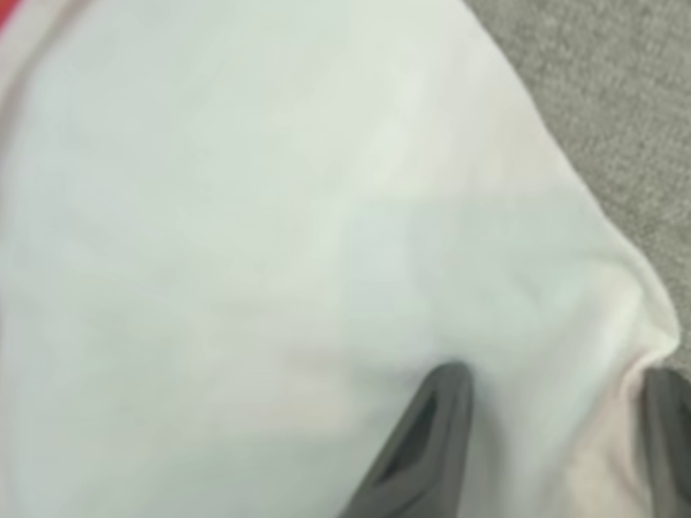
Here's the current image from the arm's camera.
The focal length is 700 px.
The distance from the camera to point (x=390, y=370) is 0.102 m.
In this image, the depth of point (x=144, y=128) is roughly 0.104 m.
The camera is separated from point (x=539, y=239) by 0.095 m.
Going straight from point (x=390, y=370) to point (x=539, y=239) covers 0.029 m.
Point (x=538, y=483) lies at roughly 0.094 m from the camera.
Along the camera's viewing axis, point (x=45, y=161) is 0.108 m out.
